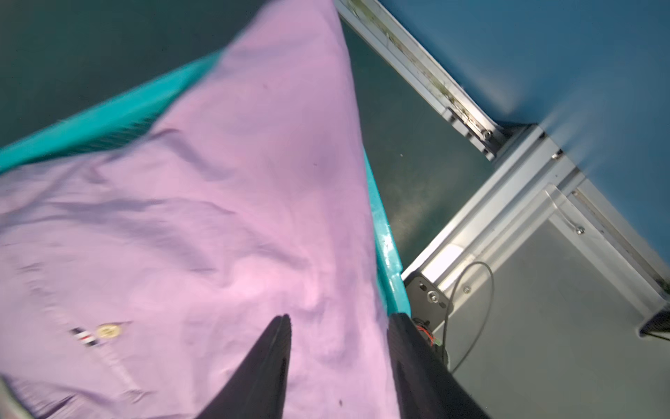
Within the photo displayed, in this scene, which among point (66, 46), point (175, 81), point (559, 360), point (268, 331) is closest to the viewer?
point (268, 331)

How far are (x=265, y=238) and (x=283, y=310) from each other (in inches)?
2.41

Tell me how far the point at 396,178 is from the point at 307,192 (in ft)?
0.46

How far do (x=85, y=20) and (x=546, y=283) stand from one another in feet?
2.09

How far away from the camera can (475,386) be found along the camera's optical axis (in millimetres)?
332

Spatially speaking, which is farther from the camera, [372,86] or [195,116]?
[372,86]

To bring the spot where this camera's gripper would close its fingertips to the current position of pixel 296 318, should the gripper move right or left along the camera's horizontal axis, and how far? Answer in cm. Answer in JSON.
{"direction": "left", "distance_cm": 3.3}

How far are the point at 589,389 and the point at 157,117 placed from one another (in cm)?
60.1

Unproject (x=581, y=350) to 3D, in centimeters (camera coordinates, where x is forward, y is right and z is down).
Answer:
(32.2, 34.0, 18.9)

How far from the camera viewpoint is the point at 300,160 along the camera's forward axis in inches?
7.62

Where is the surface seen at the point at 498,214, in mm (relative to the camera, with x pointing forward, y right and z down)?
(297, 209, 13)

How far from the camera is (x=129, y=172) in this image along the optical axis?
175mm

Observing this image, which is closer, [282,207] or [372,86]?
[282,207]

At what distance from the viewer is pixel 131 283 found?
17.8 centimetres

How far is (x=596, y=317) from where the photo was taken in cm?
31.4

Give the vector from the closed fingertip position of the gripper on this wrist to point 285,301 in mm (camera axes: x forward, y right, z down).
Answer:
(109, -42, 29)

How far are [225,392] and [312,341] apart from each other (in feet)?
0.53

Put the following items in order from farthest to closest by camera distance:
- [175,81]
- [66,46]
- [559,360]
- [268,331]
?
[559,360]
[66,46]
[175,81]
[268,331]

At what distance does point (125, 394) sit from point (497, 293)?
1.359ft

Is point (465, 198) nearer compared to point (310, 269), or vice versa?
point (310, 269)

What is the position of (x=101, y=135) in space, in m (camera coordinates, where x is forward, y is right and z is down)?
(0.184, -0.183, -0.049)

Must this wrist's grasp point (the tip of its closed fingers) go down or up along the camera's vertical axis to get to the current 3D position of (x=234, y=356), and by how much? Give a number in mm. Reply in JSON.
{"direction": "down", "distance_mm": 71}

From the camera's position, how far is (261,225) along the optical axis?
0.645 ft

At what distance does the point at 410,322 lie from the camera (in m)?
0.09

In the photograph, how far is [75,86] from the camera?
278mm

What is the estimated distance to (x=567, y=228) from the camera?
29.8 centimetres

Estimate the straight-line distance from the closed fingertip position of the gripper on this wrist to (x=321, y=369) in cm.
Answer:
14.3
